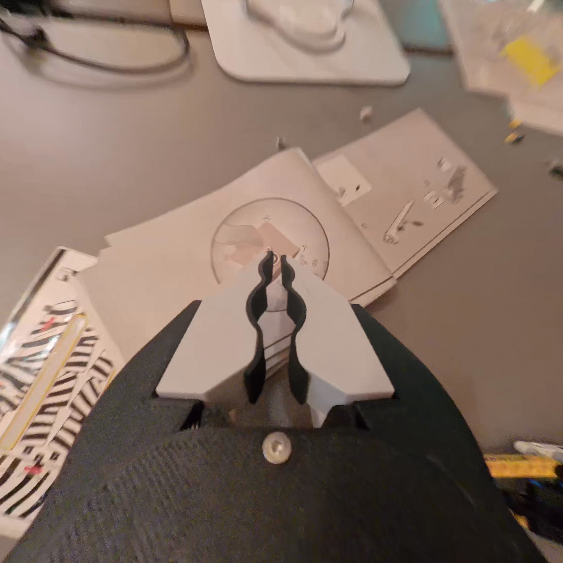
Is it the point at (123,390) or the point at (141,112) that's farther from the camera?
the point at (141,112)
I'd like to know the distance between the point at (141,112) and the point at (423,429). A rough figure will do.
28 cm
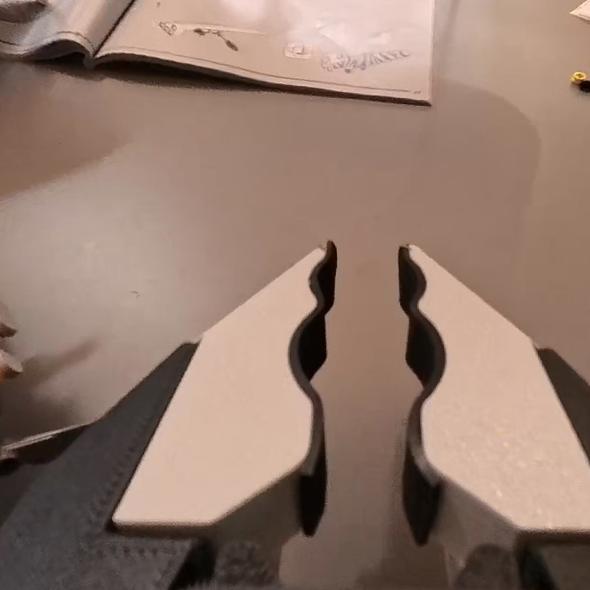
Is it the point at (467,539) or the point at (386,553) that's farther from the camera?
the point at (386,553)
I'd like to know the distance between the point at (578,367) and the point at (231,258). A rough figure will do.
15 cm
